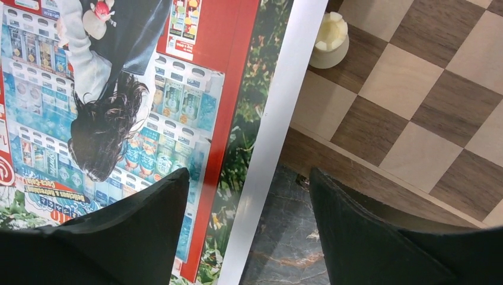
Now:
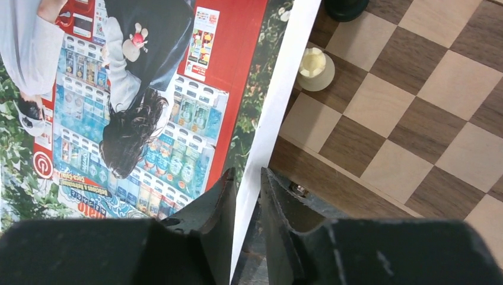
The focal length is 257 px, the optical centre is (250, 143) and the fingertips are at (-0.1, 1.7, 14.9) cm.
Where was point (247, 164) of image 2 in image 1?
[252, 159]
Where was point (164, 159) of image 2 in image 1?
[149, 157]
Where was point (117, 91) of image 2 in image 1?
[82, 78]
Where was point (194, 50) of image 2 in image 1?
[177, 21]
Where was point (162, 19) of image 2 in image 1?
out of view
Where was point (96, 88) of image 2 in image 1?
[55, 75]
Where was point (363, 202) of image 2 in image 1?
[381, 193]
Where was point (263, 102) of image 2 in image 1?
[270, 83]
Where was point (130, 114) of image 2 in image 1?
[102, 106]
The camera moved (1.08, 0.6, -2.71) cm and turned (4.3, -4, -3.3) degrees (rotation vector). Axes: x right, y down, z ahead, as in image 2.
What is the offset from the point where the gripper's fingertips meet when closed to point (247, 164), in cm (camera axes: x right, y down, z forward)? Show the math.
In image 1: (252, 159)
Lens distortion: small
Without the rotation = (252, 159) rotated by (-4.3, 4, 3.3) degrees = (269, 179)
Shift in x = 269 − 247 = 22 px
Pixels from centre = 269 − 250 = 19 px
Depth = (focal length × move right − pixels from centre × move ahead) ÷ shift = (257 × 1.08 − 19 × (-2.71)) ÷ 22 = (277.56 − (-51.49)) ÷ 22 = 329.05 ÷ 22 = 15.0 cm
Right of the camera = (x − centre x) × depth ÷ focal length = (247 − 250) × 15.0 ÷ 257 = -0.2 cm
Down from the camera = (y − centre y) × depth ÷ focal length = (164 − 143) × 15.0 ÷ 257 = 1.2 cm
Offset = (right, down, depth) − fingertips = (-0.2, 1.2, 15.0) − (-0.1, 1.7, 14.9) = (-0.1, -0.5, 0.1) cm
Between the fingers? yes
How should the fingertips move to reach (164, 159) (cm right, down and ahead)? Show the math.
In image 1: (149, 157)
Lens distortion: small
Without the rotation = (149, 157) rotated by (-4.3, 4, 3.3) degrees = (167, 171)
Shift in y = 171 − 159 = 12 px
Pixels from centre = 171 − 143 = 28 px
Depth = (focal length × move down − pixels from centre × move ahead) ÷ shift = (257 × 0.6 − 28 × (-2.71)) ÷ 12 = (154.2 − (-75.88)) ÷ 12 = 230.08 ÷ 12 = 19.2 cm
Right of the camera = (x − centre x) × depth ÷ focal length = (164 − 250) × 19.2 ÷ 257 = -6.4 cm
Down from the camera = (y − centre y) × depth ÷ focal length = (159 − 143) × 19.2 ÷ 257 = 1.2 cm
Offset = (right, down, depth) − fingertips = (-6.4, 1.2, 19.2) − (-0.1, 1.7, 14.9) = (-6.3, -0.5, 4.3) cm
Between the fingers? no
